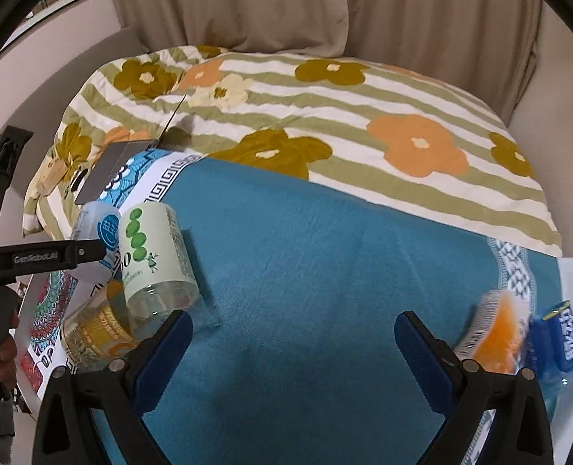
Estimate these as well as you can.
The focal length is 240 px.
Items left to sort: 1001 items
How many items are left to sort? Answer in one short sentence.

There are 1001 items left to sort.

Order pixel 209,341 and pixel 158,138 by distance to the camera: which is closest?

Between pixel 209,341 and pixel 158,138, the lens is nearest to pixel 209,341.

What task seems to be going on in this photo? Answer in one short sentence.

A gripper seems to be handling or sorting can-like objects on a table.

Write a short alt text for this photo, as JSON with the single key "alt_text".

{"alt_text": "Black gripper fingers over a blue tabletop with can-like objects at the left and right, and a floral striped fabric behind."}

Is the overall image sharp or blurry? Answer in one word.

Sharp

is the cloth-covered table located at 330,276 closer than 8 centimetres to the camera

No

